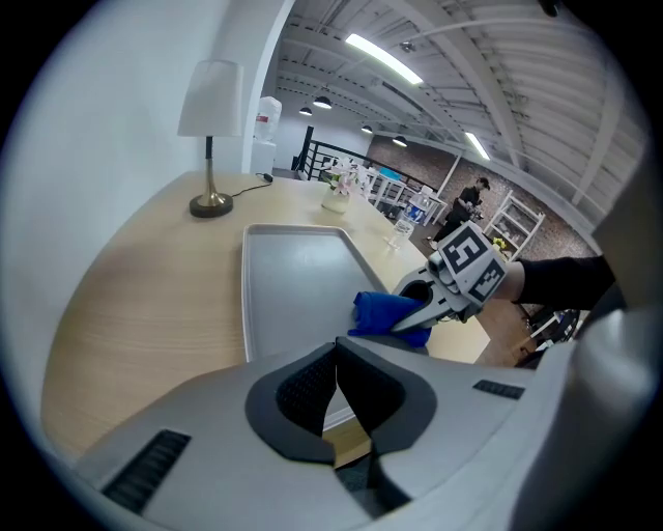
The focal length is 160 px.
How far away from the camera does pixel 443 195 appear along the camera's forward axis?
4353 mm

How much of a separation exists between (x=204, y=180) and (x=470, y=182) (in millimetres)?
6121

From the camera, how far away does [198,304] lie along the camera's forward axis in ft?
0.646

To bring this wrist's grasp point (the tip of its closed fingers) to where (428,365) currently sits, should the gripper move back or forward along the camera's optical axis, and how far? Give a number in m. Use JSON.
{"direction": "back", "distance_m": 0.053}

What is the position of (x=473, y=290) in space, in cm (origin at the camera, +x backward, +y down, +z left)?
(-15.1, 3.5, -17.1)

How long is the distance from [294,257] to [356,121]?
7496 mm

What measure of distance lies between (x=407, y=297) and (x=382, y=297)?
7.6cm

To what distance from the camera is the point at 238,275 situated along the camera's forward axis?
0.868 ft

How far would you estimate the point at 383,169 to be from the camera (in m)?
2.917

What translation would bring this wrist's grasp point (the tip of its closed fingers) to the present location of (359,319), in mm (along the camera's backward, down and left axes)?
(-110, 32, -31)

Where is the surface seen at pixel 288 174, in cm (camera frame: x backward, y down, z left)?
(-383.8, -237.9, 122.9)

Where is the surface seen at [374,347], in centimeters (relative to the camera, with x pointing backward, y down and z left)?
(-8.4, 5.1, -2.4)

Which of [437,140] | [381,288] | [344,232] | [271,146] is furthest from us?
[437,140]

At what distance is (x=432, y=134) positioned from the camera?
160.69 inches

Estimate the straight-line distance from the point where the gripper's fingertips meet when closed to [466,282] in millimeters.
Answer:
161

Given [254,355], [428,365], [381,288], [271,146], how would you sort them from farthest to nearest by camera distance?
1. [271,146]
2. [381,288]
3. [254,355]
4. [428,365]

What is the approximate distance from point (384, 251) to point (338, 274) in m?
0.240

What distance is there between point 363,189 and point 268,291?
1.645 ft

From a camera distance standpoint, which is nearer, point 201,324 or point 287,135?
point 201,324

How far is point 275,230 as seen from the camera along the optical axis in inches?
14.38

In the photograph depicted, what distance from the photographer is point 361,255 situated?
380 millimetres

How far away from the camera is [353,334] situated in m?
0.224

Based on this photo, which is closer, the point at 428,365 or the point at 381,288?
the point at 428,365

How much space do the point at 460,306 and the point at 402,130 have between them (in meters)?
7.530

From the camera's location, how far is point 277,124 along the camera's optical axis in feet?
4.240

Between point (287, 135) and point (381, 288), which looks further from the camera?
point (287, 135)

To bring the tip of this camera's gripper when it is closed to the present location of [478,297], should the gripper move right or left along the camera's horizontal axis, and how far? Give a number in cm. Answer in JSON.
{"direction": "right", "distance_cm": 17.5}
